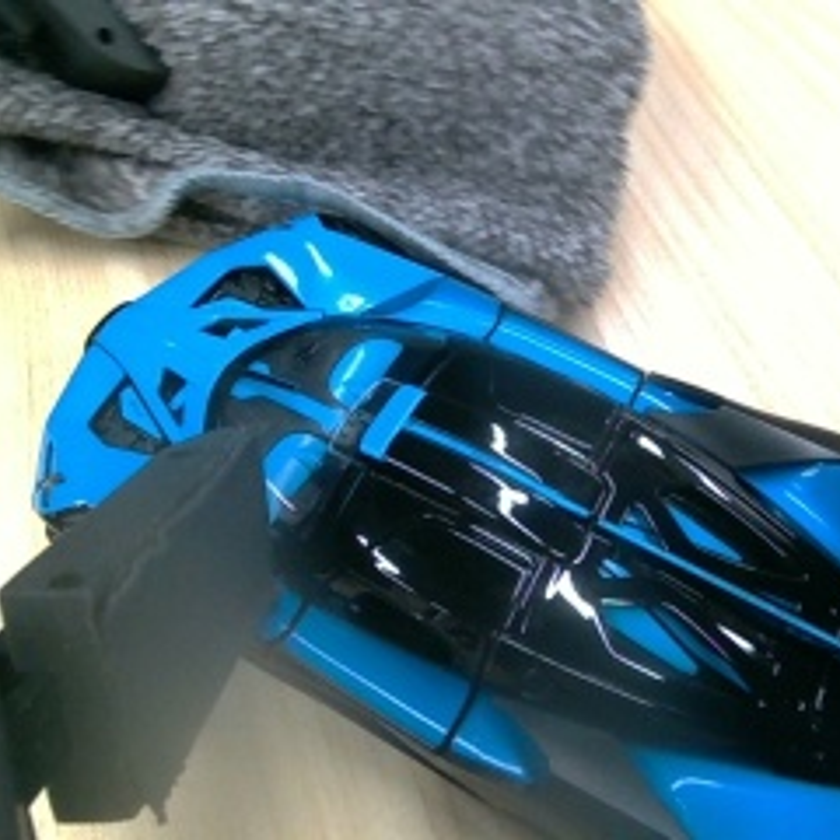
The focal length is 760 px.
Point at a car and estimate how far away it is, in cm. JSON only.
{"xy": [582, 540], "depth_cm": 8.3}
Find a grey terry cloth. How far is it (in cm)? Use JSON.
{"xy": [418, 113], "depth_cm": 13.4}
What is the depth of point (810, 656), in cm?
7.8
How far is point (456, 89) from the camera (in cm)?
13.2
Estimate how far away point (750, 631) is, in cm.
7.9
